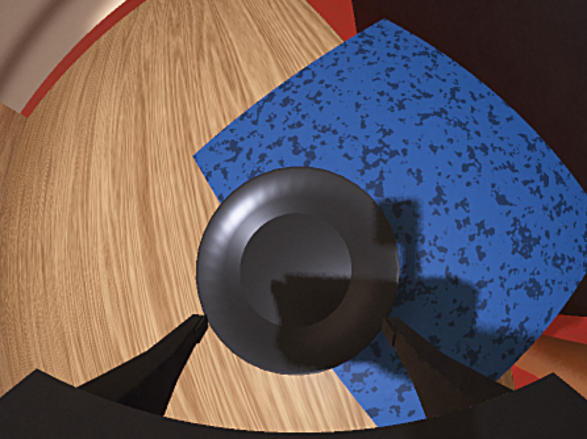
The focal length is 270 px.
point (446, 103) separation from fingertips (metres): 0.29
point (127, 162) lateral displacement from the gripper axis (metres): left 0.28
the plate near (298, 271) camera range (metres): 0.26
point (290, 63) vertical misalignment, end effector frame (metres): up 0.25
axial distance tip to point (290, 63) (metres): 0.24
